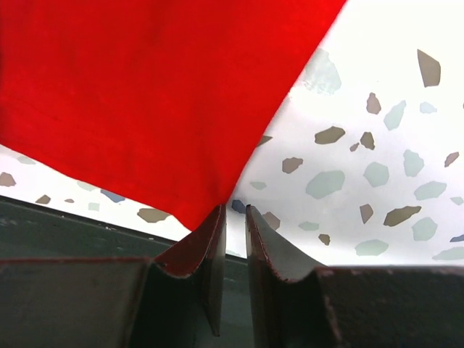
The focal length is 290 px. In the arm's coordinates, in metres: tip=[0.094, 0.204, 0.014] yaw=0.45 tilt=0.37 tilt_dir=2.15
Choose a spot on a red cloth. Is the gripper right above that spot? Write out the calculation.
Red cloth: pixel (147, 99)
Spot straight below the gripper: (236, 202)
Offset right in the picture ≈ -0.039 m
Offset up in the picture ≈ 0.057 m
Picture right, in the arm's axes = (cos(yaw), sin(yaw)) = (cos(0.45), sin(0.45)) = (0.900, 0.435)
Picture up, in the arm's axes = (-sin(yaw), cos(yaw)) = (-0.435, 0.900)
Move = offset right × picture right + offset up × picture up = -0.039 × (0.900, 0.435) + 0.057 × (-0.435, 0.900) = (-0.060, 0.034) m
Target = tip + move = (0.094, 0.204) + (-0.060, 0.034) = (0.034, 0.238) m
Length of the move = √((-0.060)² + 0.034²) = 0.069 m
Lined up (within 0.02 m)? 0.069 ≥ 0.02, so no
